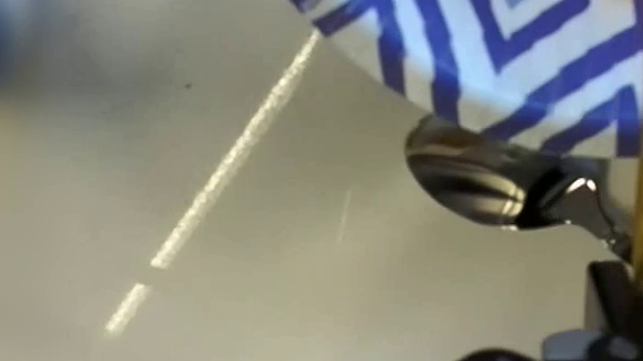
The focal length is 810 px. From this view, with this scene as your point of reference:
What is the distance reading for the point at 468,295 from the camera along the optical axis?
22.5cm

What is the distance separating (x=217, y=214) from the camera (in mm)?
222

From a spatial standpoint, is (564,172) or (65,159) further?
(65,159)

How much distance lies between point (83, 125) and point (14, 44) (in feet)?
0.083

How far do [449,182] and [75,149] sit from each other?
0.095m

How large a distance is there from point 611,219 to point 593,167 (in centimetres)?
1.6

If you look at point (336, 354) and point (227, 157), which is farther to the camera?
point (336, 354)

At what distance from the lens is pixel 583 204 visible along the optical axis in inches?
7.63

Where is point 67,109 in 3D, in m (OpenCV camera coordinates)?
(-0.059, -0.016, 0.211)

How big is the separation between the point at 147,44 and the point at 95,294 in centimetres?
8.1

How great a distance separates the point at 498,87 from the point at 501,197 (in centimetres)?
4.4

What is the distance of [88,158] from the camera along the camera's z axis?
21.8 centimetres

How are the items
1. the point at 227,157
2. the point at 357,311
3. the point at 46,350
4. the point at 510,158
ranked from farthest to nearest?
the point at 46,350, the point at 357,311, the point at 227,157, the point at 510,158

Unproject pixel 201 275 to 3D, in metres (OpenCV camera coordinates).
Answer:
(-0.032, 0.027, 0.235)

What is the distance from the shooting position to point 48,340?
0.843 ft

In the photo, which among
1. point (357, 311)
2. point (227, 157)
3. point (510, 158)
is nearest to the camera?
point (510, 158)

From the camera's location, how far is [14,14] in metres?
0.189

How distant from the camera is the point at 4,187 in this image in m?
0.227

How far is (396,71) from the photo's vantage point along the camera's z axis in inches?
5.92

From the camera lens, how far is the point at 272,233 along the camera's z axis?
0.732ft

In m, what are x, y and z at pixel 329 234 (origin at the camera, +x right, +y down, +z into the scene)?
(0.003, 0.015, 0.221)

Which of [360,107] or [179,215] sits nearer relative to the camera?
[360,107]

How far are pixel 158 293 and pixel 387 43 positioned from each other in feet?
0.403
